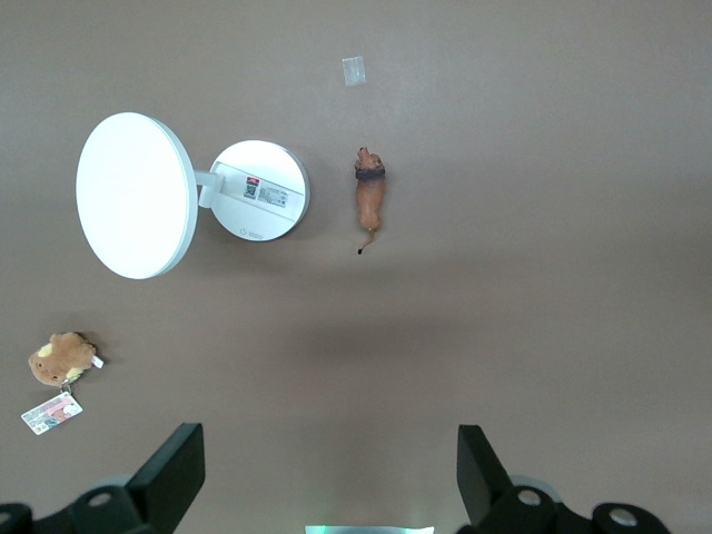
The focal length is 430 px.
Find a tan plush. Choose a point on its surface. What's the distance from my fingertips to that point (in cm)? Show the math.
Where the fingertips would meet: pixel (332, 434), depth ≈ 16.4 cm
Tan plush: pixel (58, 364), depth ≈ 57.0 cm
Forward = object depth - fingertip depth = 57.0 - 16.4 = 40.6 cm
Right of the fingertips ≈ -39.2 cm
Down from the fingertips ≈ 6.1 cm
Total distance = sqrt(forward^2 + right^2 + down^2) = sqrt(40.6^2 + (-39.2)^2 + 6.1^2) = 56.8 cm
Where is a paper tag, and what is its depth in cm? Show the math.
Location: (60, 408)
Opposite edges: (29, 425), (75, 400)
Apparent size = sqrt((75 - 29)^2 + (425 - 400)^2) = 52 px
Actual size ≈ 7.9 cm
Depth = focal length * actual size / apparent size = 430 * 7.9 / 52 = 65.3 cm
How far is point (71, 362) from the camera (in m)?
0.574
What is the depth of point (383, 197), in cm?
53.1
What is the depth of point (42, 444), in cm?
63.6
